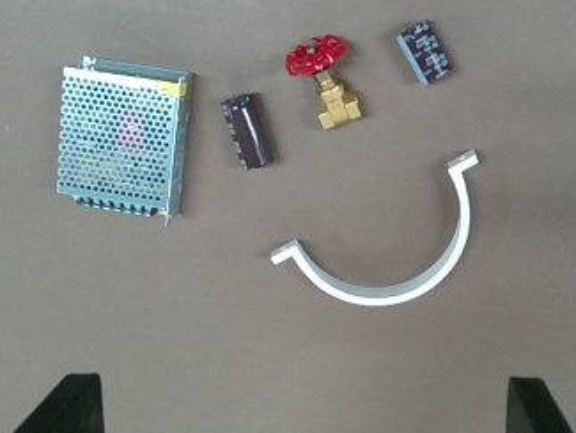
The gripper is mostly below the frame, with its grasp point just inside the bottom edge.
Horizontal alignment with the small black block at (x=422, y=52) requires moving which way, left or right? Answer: right
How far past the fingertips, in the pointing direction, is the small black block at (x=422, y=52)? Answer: 402 mm
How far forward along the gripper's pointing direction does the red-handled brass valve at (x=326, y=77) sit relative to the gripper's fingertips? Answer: 411 mm
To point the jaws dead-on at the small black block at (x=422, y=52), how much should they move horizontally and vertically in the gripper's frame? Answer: 70 mm right, 110 mm up
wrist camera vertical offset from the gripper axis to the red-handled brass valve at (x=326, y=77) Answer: 90 mm up
